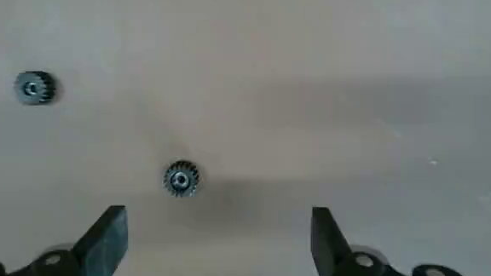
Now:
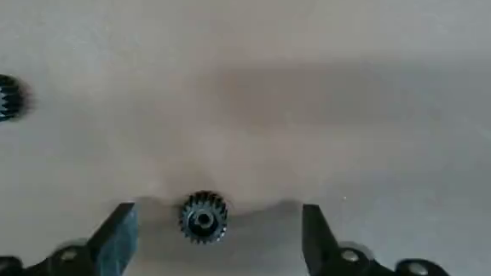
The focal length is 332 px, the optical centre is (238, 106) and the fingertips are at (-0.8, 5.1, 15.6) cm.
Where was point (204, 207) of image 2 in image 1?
[182, 170]
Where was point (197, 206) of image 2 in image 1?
[177, 170]
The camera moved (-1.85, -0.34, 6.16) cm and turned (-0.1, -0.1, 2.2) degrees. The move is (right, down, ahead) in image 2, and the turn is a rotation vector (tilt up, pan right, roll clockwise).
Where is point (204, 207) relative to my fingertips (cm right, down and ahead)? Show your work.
In image 1: (182, 170)
Lens distortion: small
Corrected for the turn = (182, 170) rotated by (0.1, 0.1, -2.2) degrees = (185, 171)
Shift in y = 171 − 207 = -36 px
Pixels from centre = 171 − 106 = 65 px
Depth = (focal length × move down − pixels from centre × move ahead) / shift = (332 × (-0.34) − 65 × 6.16) / (-36) = (-112.88 − 400.4) / (-36) = -513.28 / (-36) = 14.3 cm
Right of the camera = (x − centre x) × depth / focal length = (204 − 238) × 14.3 / 332 = -1.5 cm
Down from the camera = (y − centre y) × depth / focal length = (207 − 106) × 14.3 / 332 = 4.4 cm
From the fingertips = (right, down, depth) − fingertips = (-1.5, 4.4, 14.3) − (-0.8, 5.1, 15.6) = (-0.7, -0.7, -1.3) cm
Between the fingers? yes
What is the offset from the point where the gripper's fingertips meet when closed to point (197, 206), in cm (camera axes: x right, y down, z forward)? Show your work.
In image 1: (177, 170)
Lens distortion: small
Corrected for the turn = (177, 170) rotated by (0.1, 0.1, -2.2) degrees = (180, 172)
Shift in y = 172 − 206 = -34 px
Pixels from centre = 172 − 106 = 66 px
Depth = (focal length × move down − pixels from centre × move ahead) / shift = (332 × (-0.34) − 66 × 6.16) / (-34) = (-112.88 − 406.56) / (-34) = -519.44 / (-34) = 15.3 cm
Right of the camera = (x − centre x) × depth / focal length = (197 − 238) × 15.3 / 332 = -1.9 cm
Down from the camera = (y − centre y) × depth / focal length = (206 − 106) × 15.3 / 332 = 4.6 cm
From the fingertips = (right, down, depth) − fingertips = (-1.9, 4.6, 15.3) − (-0.8, 5.1, 15.6) = (-1.1, -0.5, -0.3) cm
Between the fingers? yes
